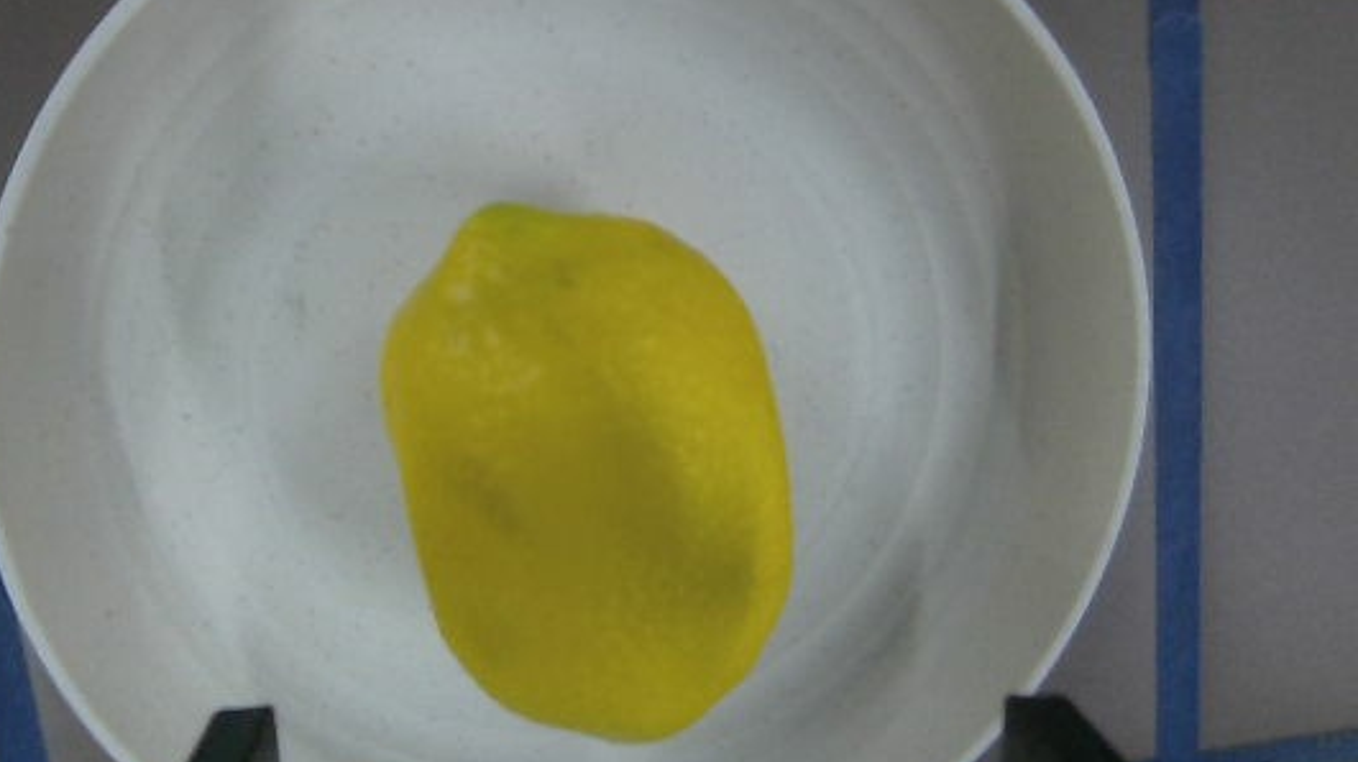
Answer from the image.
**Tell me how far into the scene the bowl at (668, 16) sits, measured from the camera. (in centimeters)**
20.8 centimeters

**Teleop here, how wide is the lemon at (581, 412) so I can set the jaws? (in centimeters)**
5.4 centimeters

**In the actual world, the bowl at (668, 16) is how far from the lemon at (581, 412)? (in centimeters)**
8.3 centimeters

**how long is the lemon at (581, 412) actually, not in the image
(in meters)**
0.080 meters

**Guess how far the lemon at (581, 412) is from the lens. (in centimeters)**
15.9 centimeters

